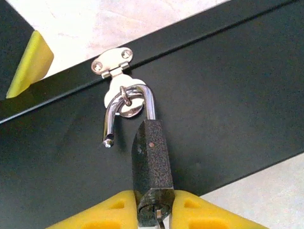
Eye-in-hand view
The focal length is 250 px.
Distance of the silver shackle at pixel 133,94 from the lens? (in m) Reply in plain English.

In camera coordinates, the silver shackle at pixel 133,94 has a depth of 0.122 meters.

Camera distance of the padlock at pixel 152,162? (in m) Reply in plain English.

The estimated depth of the padlock at pixel 152,162 from the camera is 0.086 meters.

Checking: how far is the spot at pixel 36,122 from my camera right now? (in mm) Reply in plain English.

The distance from the camera to the spot at pixel 36,122 is 128 millimeters.

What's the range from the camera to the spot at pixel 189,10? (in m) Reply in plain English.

The spot at pixel 189,10 lies at roughly 0.346 meters from the camera.

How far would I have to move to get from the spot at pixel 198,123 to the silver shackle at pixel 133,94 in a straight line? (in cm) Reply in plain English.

Between the spot at pixel 198,123 and the silver shackle at pixel 133,94, the distance is 3.4 centimeters.

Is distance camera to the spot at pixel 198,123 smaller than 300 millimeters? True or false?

true

